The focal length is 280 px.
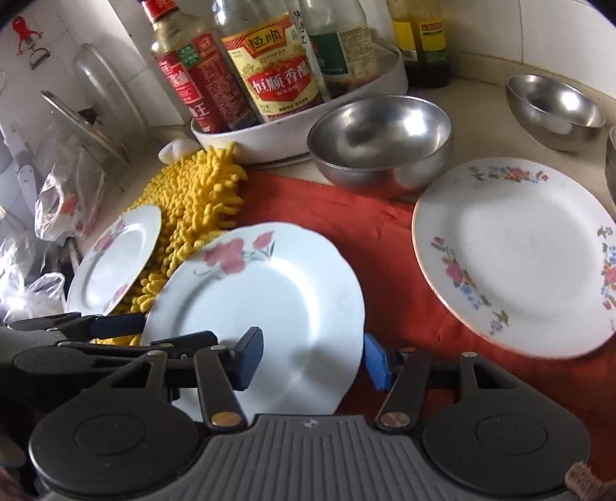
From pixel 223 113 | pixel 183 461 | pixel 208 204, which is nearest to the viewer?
pixel 183 461

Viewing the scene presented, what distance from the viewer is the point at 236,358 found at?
97mm

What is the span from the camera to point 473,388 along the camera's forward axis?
0.064 meters

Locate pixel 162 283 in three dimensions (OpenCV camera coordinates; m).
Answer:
(-0.129, 0.013, 0.230)

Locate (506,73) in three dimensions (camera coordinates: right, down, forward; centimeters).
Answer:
(26.4, -26.1, 24.9)

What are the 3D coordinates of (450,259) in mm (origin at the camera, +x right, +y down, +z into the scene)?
(85, -6, 159)

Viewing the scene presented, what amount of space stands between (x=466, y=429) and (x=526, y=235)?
166mm

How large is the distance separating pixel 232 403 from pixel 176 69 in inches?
11.31

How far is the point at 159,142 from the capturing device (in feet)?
1.497

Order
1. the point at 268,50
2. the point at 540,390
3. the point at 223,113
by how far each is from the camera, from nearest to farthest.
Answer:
the point at 540,390 < the point at 268,50 < the point at 223,113

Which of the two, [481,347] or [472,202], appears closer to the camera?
[481,347]

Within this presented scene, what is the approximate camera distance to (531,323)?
0.395 feet

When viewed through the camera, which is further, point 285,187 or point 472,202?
point 285,187

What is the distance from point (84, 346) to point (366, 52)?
1.029 ft

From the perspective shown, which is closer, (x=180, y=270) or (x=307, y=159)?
(x=180, y=270)

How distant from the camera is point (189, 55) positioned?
197 millimetres

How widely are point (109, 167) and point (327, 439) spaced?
0.570 metres

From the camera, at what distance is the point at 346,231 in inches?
8.34

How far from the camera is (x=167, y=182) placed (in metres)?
0.335

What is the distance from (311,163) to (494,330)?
8.90 inches

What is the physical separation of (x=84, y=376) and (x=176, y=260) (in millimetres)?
158

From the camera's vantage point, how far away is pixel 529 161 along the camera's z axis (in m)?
0.177

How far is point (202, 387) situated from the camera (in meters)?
0.069
